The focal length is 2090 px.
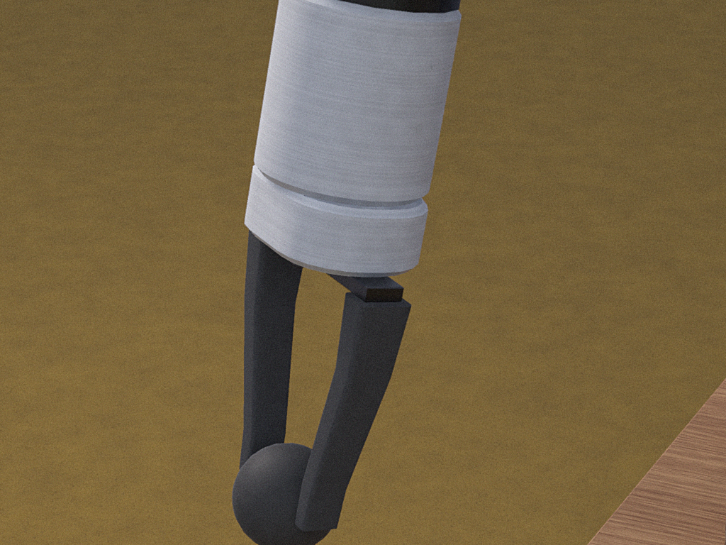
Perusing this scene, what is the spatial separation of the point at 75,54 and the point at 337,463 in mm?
4190

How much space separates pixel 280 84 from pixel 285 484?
0.511ft

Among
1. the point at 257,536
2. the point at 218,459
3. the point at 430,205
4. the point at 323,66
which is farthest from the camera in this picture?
the point at 430,205

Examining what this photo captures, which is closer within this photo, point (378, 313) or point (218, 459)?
point (378, 313)

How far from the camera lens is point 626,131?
13.975 feet

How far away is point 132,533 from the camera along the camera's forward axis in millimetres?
2661

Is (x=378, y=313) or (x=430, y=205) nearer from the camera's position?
(x=378, y=313)

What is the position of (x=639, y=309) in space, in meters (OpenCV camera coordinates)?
(0.444, 0.060, 3.354)

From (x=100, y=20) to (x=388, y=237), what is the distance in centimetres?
450.9

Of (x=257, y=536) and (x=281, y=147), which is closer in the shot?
(x=281, y=147)

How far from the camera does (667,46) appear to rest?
488.7cm

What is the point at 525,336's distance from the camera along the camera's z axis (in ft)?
10.684

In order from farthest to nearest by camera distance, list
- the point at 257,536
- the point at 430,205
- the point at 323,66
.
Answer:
the point at 430,205, the point at 257,536, the point at 323,66

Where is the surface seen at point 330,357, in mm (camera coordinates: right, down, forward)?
(-50, 129, 3186)

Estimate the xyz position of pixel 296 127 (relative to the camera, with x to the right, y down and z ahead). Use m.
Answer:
(-0.024, -0.052, 0.746)

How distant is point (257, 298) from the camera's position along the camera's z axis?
0.820 m

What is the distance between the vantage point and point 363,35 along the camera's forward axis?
2.393ft

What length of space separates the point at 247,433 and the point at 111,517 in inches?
75.17

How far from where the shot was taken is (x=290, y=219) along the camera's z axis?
0.755 metres

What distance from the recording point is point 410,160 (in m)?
0.752

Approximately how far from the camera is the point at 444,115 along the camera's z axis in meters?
4.381

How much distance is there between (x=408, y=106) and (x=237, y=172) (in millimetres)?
3304

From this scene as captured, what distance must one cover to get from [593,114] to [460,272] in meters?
0.974
